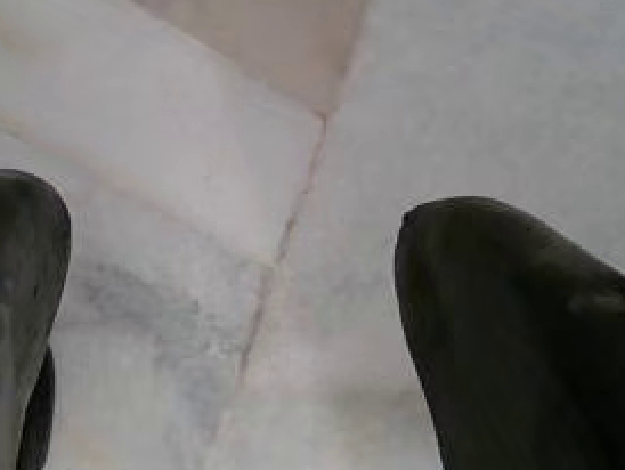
Input: Distance between the spot at <587, 69> and the spot at <217, 265> please
In centimeters, please. Number only.
Output: 32
Input: Tell me if the spot at <153, 28> is nearer to the camera than 90 cm. True or false?
Output: True
Input: Depth to the spot at <78, 423>, please. In centimeters, please. Number only.
Output: 64
